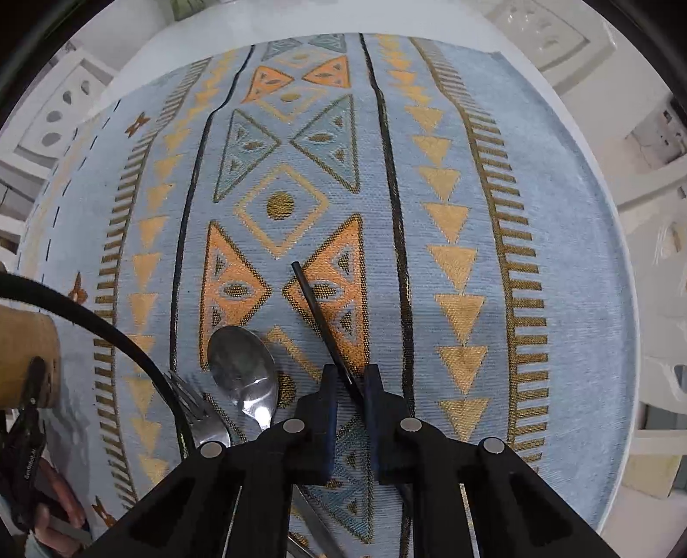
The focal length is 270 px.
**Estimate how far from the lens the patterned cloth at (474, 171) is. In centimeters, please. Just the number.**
14.1

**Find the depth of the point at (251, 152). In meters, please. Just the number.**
0.150

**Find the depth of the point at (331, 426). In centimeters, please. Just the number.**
7.7

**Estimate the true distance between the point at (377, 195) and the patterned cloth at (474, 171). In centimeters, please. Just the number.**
6.5

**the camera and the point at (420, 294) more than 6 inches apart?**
no

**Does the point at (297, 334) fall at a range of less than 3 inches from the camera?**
no

